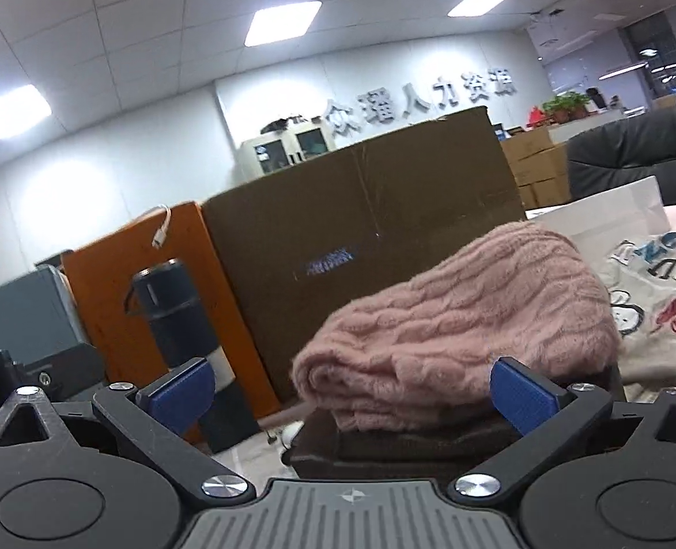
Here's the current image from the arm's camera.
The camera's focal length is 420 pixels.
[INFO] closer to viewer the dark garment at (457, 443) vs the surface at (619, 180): The dark garment at (457, 443)
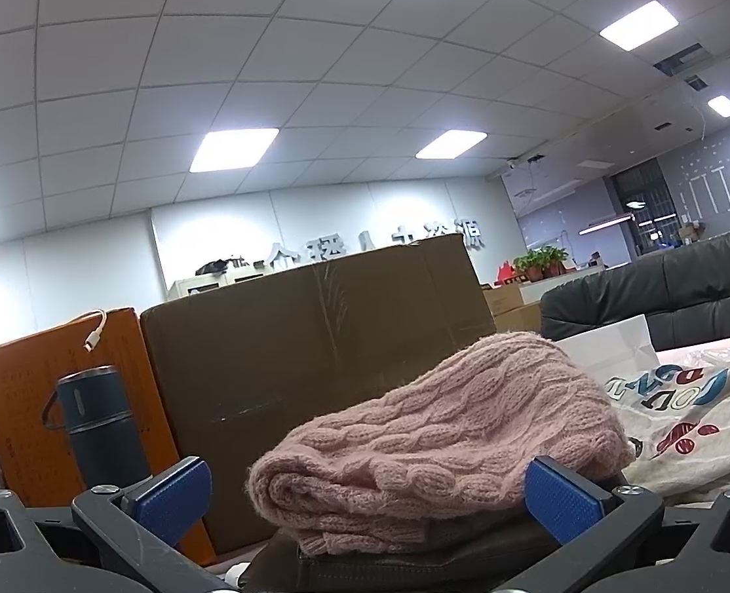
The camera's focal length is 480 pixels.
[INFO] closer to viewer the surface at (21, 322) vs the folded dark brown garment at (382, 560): The folded dark brown garment at (382, 560)
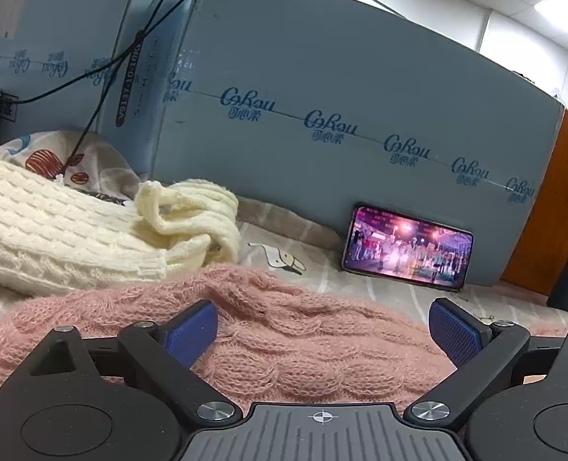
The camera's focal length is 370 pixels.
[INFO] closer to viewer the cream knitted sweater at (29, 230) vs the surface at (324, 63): The cream knitted sweater at (29, 230)
